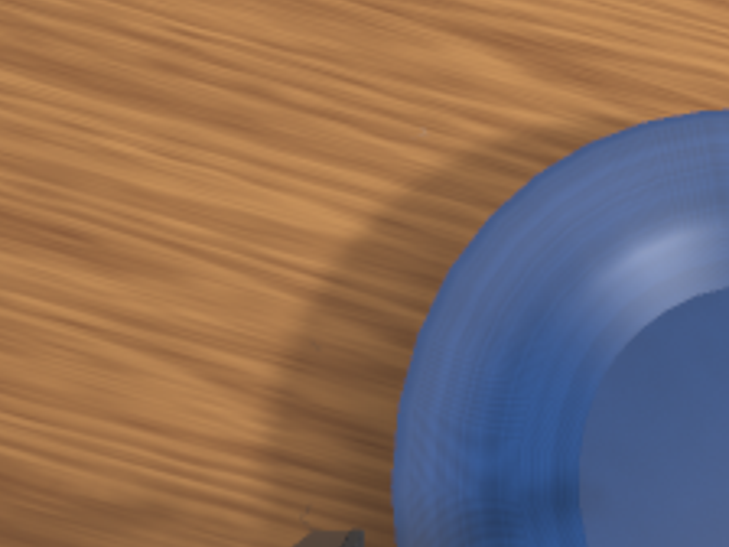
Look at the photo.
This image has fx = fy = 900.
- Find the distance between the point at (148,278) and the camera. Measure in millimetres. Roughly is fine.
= 227
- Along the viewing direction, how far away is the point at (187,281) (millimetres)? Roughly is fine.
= 226
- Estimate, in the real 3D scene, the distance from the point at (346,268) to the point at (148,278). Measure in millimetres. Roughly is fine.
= 46
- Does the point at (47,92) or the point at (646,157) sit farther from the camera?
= point at (47,92)
